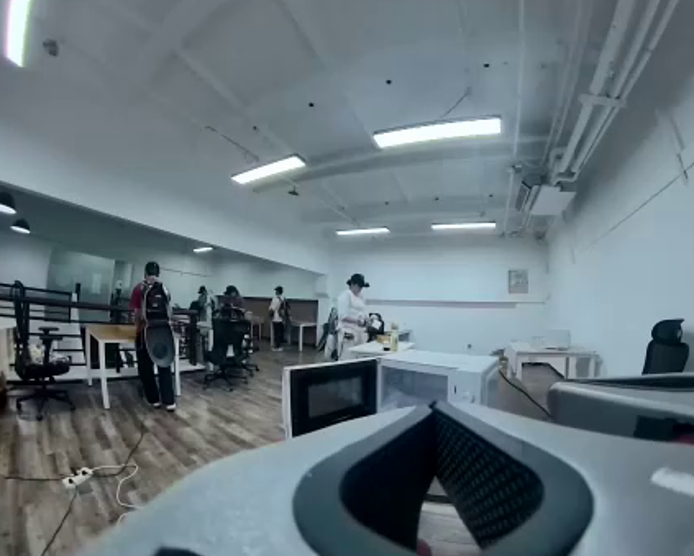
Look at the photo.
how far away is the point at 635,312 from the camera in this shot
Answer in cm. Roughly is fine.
134 cm.
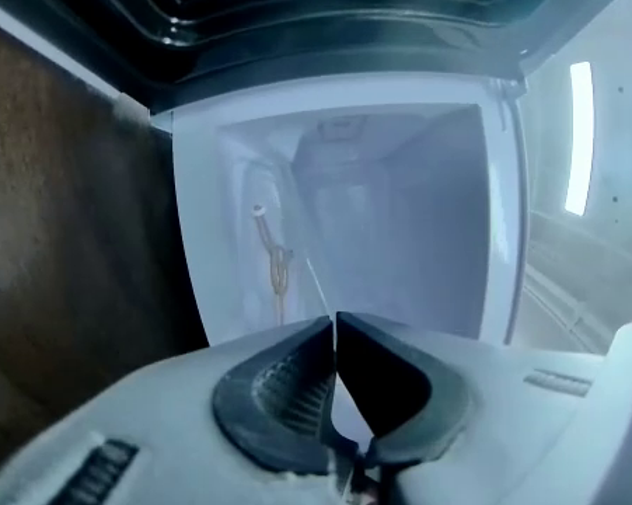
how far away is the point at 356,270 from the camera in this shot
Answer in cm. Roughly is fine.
40 cm.
